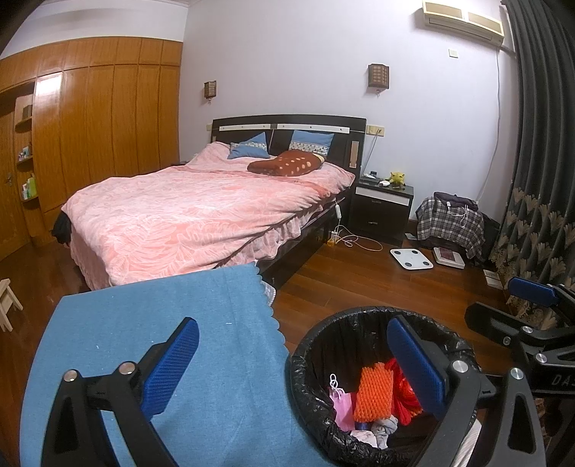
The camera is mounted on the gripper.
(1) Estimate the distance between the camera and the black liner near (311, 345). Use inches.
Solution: Approx. 13.9 inches
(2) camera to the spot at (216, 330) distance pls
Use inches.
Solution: Approx. 15.7 inches
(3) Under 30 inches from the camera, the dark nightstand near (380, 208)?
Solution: No
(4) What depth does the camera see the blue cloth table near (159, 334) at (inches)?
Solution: Approx. 14.7 inches
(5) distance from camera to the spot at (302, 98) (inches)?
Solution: Approx. 83.1 inches
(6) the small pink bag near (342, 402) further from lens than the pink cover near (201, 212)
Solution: No
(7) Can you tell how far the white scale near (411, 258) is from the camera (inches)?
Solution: Approx. 63.1 inches
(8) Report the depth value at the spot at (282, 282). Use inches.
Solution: Approx. 50.9 inches
